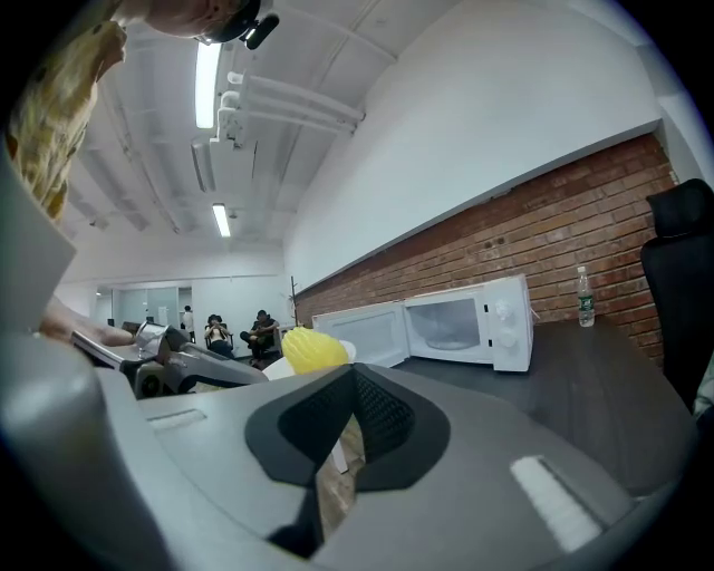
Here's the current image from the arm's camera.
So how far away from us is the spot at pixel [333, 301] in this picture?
92.3 in
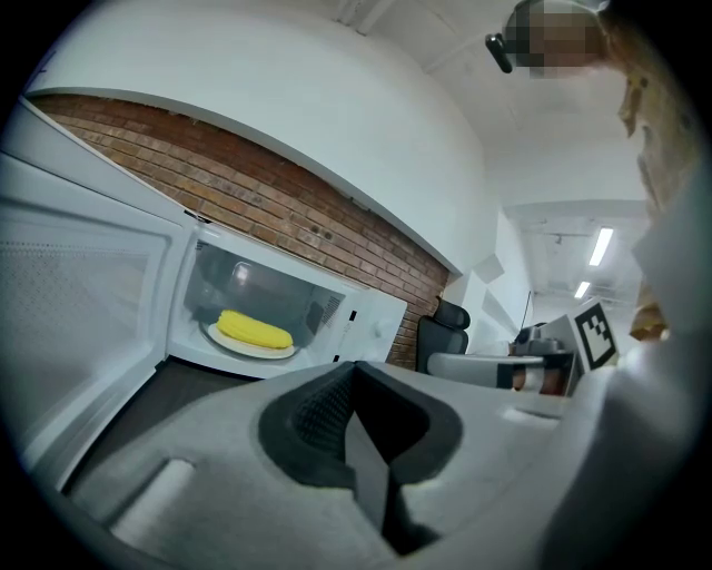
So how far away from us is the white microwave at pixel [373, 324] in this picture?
13.4 in
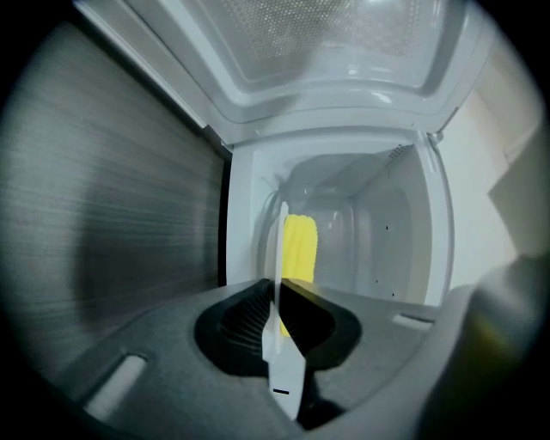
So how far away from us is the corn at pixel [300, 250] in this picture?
5.6 in
